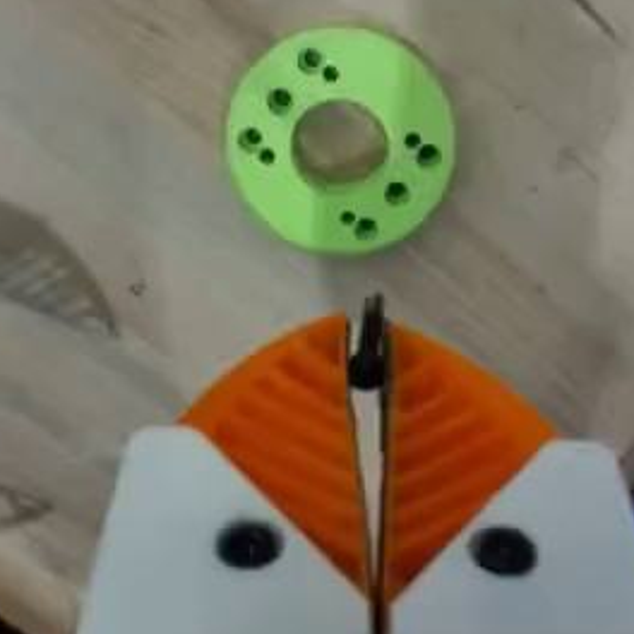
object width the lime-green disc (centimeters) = 8.7
